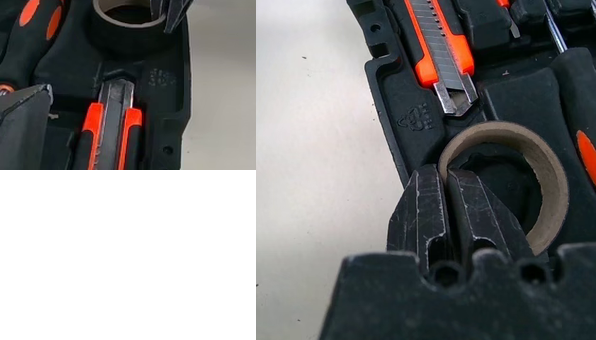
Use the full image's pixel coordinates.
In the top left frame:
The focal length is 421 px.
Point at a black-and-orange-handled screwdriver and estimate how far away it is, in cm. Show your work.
Pixel: (26, 30)
Edge pixels: (11, 34), (46, 51)
Span in pixels = √((46 - 11)² + (51 - 34)²) = 39 px
Real span ≈ 2.3 cm
Distance from the camera = focal length × real span / span in pixels = 421 × 2.3 / 39 = 24.8 cm
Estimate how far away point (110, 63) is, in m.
0.241
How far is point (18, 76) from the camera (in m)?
0.224
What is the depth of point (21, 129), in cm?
8.4
